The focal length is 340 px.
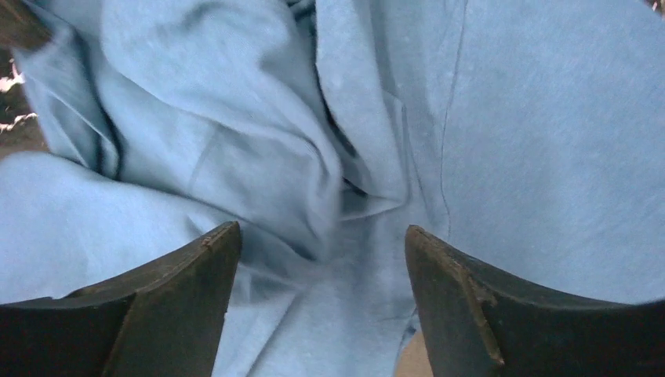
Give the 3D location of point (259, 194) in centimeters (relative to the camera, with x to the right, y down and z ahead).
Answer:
(-3.3, 0.1, 16.9)

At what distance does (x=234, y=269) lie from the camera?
0.467 ft

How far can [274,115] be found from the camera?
0.15 m

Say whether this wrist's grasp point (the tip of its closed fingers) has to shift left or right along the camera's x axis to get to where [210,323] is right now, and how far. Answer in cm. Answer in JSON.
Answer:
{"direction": "left", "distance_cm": 3.7}

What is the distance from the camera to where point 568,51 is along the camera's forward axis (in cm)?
15.8

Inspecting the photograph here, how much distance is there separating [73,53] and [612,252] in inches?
11.25

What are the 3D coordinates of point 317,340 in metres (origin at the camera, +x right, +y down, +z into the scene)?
(-0.005, 0.088, 0.200)

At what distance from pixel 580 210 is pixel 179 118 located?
0.674 feet

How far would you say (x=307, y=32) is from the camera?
0.17 meters

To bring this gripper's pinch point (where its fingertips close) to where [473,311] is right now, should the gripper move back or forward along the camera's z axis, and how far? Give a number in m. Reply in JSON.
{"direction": "back", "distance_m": 0.068}

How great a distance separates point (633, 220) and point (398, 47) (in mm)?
142

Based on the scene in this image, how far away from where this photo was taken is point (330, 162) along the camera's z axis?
154mm

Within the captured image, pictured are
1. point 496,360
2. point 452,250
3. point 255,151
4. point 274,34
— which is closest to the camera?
point 496,360

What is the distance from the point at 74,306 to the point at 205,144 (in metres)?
0.12

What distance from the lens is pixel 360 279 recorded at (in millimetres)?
185

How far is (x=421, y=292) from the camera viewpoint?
0.13 m

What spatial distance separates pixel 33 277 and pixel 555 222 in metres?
0.29

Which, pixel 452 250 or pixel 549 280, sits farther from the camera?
pixel 549 280

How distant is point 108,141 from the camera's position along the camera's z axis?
178 mm

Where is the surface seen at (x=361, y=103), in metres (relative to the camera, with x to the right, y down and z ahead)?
(0.015, -0.039, 0.151)

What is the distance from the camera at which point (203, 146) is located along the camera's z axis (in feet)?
0.55

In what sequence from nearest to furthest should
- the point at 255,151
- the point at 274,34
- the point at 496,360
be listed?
1. the point at 496,360
2. the point at 274,34
3. the point at 255,151

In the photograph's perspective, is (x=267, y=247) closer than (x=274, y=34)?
No

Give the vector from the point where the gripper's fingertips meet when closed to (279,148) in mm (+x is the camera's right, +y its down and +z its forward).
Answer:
(-20, -38, 14)

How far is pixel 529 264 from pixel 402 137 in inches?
3.68

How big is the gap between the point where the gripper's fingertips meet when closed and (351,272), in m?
0.05

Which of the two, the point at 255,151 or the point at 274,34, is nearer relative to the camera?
the point at 274,34
